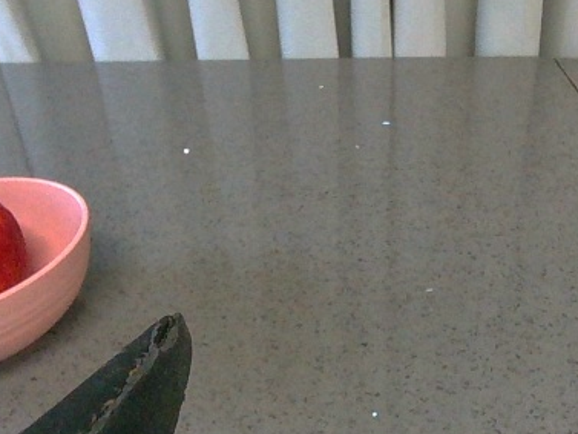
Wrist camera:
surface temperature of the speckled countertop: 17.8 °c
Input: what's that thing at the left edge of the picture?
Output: it's a pink bowl with something red and rounded inside.
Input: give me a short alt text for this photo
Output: a speckled grey surface with a pink bowl partly in view on the left and a dark gripper finger at the bottom.
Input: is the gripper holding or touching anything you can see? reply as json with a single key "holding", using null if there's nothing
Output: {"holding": null}
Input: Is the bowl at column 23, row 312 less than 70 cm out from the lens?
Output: Yes.
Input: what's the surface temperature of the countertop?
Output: the countertop's surface temperature is 17.8 °c.
